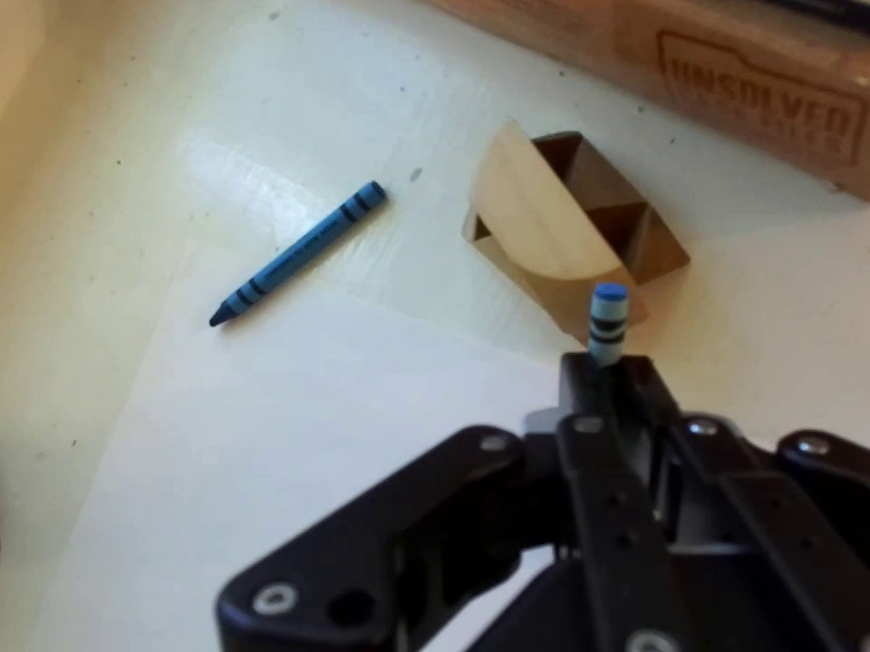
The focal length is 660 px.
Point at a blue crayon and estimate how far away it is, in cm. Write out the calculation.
Position in the image: (367, 197)
Endpoints: (211, 325), (382, 187)
Size in the image = √((382 - 211)² + (325 - 187)²) = 220 px
Real size ≈ 8.6 cm
Depth = focal length × real size / size in the image = 660 × 8.6 / 220 = 25.8 cm
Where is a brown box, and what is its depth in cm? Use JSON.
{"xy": [838, 98], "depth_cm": 15.7}
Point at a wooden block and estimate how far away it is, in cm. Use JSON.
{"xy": [565, 225], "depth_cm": 17.5}
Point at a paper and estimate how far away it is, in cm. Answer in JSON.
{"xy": [291, 404], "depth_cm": 24.4}
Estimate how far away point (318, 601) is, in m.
0.084
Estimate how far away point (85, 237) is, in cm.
29.6
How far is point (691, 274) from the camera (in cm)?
20.5
